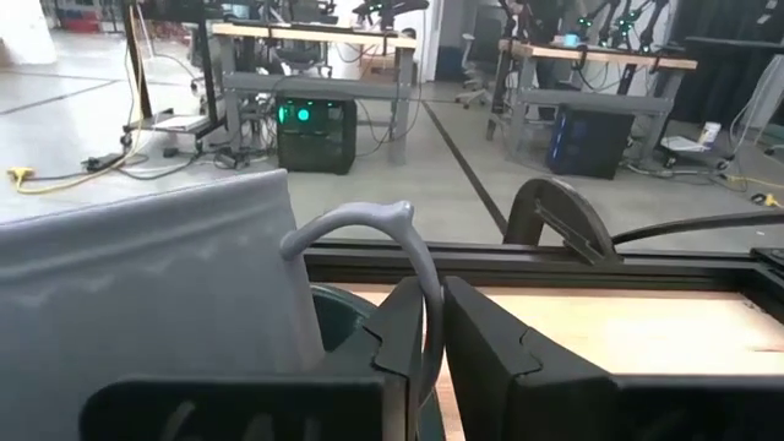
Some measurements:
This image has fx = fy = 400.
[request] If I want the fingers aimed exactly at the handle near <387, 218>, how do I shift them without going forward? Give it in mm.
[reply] left 12 mm, then up 24 mm
